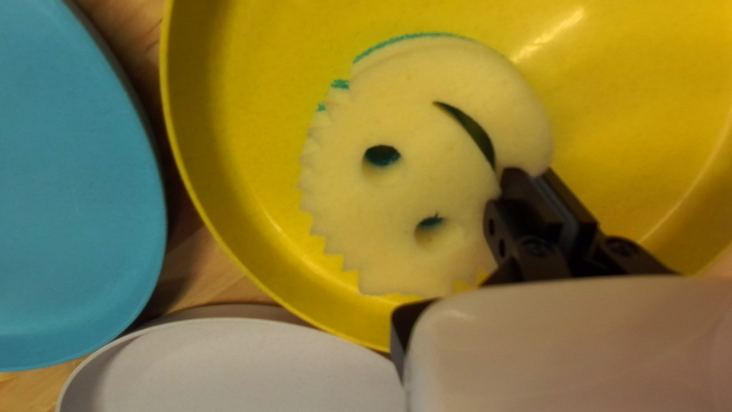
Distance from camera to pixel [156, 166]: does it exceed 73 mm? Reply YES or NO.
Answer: YES
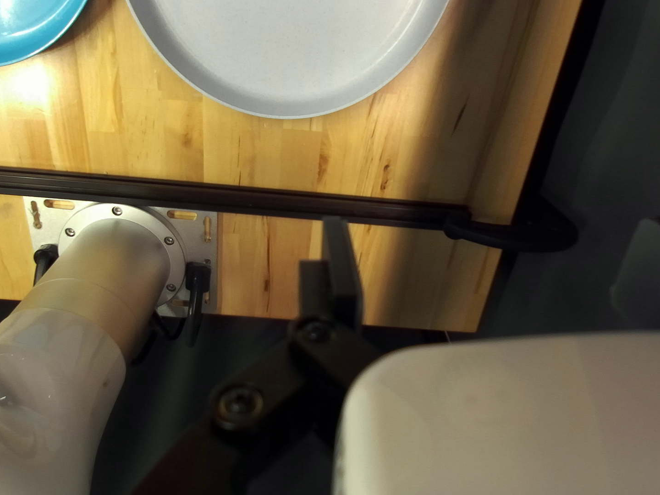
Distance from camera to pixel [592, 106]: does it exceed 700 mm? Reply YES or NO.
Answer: NO
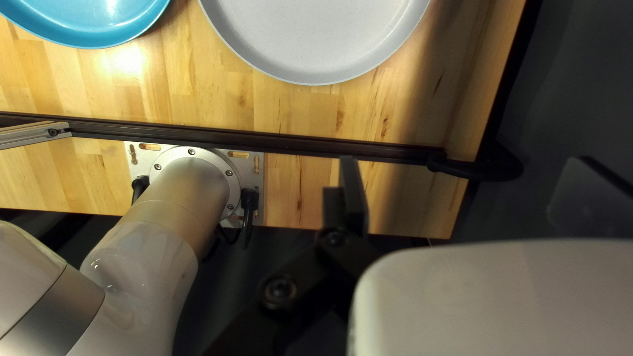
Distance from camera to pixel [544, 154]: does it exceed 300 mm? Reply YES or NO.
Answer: YES
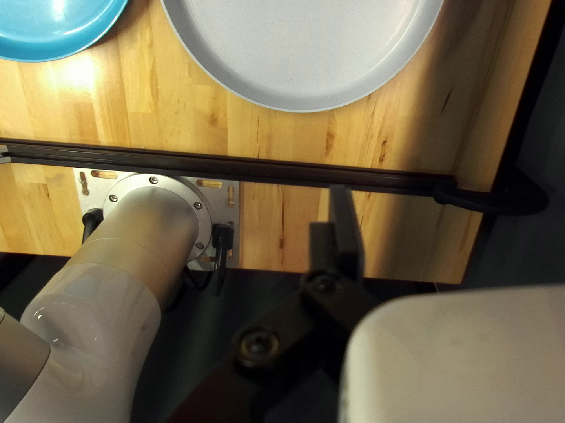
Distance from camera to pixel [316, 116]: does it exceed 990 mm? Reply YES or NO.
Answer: NO
